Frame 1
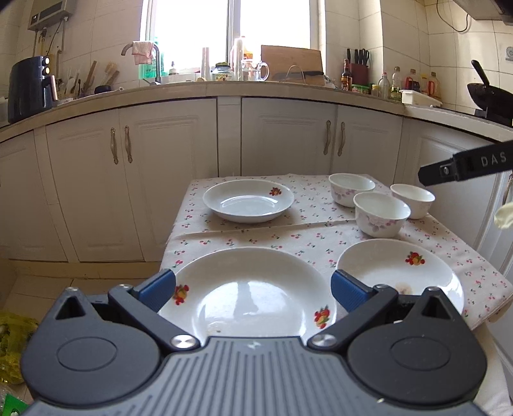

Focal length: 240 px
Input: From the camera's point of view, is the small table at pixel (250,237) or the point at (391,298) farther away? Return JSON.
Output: {"answer": "small table at pixel (250,237)"}
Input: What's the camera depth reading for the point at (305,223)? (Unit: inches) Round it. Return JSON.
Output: {"answer_in": 17}
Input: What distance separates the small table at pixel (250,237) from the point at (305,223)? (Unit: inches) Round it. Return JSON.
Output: {"answer_in": 4}
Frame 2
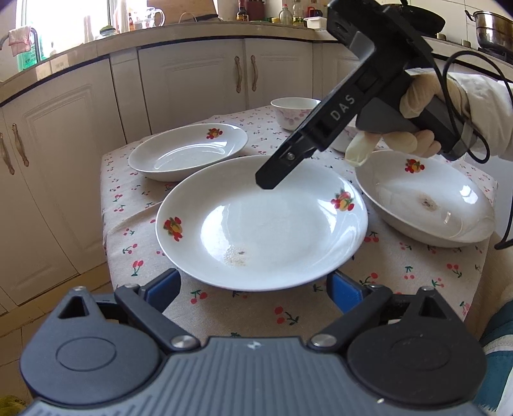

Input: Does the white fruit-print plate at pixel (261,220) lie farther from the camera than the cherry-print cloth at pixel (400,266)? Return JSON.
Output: {"answer": true}
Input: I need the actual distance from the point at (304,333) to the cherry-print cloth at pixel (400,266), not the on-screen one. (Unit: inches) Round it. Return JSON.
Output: {"answer_in": 4}
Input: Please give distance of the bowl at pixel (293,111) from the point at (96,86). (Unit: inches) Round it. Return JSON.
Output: {"answer_in": 22}
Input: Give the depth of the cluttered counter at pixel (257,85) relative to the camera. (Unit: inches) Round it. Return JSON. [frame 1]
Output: {"answer_in": 29}
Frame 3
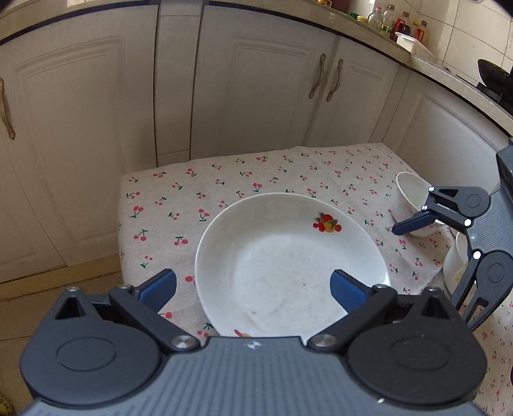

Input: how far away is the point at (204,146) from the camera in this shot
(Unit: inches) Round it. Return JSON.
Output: {"answer_in": 23}
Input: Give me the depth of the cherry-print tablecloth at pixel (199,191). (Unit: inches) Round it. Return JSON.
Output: {"answer_in": 11}
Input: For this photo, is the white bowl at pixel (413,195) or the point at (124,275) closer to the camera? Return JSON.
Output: {"answer": "point at (124,275)"}
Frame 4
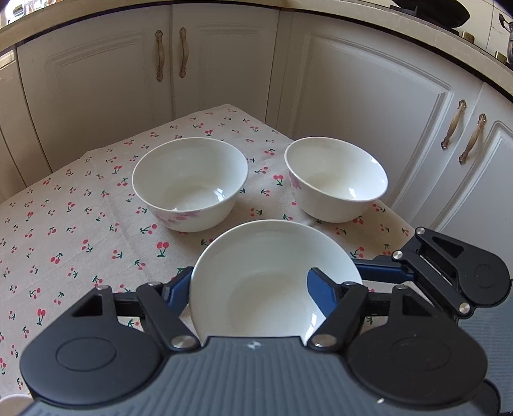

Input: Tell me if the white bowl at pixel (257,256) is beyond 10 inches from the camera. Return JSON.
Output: {"answer": false}
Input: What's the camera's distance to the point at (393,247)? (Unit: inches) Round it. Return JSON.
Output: {"answer_in": 9}
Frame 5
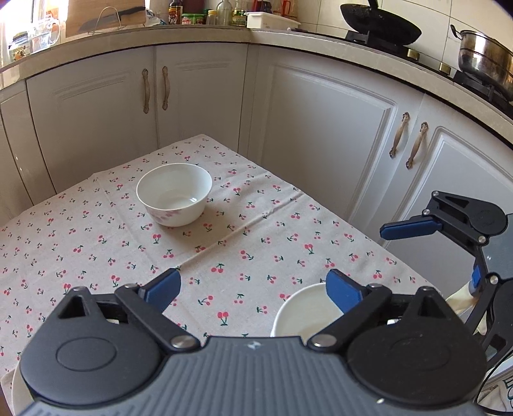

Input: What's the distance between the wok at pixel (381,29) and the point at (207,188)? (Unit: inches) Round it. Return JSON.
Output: {"answer_in": 30}
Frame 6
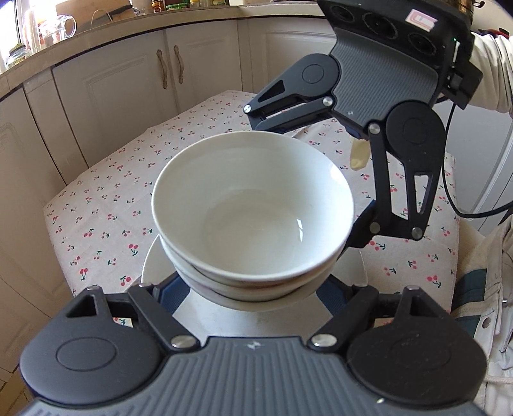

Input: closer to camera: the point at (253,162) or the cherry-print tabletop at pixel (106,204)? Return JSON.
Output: {"answer": "point at (253,162)"}
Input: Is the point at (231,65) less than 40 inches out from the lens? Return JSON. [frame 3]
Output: {"answer": true}
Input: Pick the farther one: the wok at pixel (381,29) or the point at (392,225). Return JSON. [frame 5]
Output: {"answer": "wok at pixel (381,29)"}
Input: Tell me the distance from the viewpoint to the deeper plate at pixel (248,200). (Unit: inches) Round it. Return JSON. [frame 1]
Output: {"answer_in": 21}
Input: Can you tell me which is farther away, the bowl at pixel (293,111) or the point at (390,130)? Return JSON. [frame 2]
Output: {"answer": "bowl at pixel (293,111)"}
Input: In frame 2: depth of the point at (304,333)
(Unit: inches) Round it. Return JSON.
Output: {"answer_in": 6}
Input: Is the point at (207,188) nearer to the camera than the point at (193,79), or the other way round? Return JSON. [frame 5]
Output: {"answer": "point at (207,188)"}
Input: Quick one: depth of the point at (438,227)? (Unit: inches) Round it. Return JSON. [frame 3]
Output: {"answer_in": 10}
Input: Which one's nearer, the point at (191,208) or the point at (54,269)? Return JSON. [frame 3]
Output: {"answer": "point at (191,208)"}
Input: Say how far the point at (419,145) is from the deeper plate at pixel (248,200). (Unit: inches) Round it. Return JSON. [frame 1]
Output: {"answer_in": 34}
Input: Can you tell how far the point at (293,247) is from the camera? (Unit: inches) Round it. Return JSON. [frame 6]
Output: {"answer_in": 6}
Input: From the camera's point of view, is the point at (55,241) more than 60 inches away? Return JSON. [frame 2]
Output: {"answer": false}
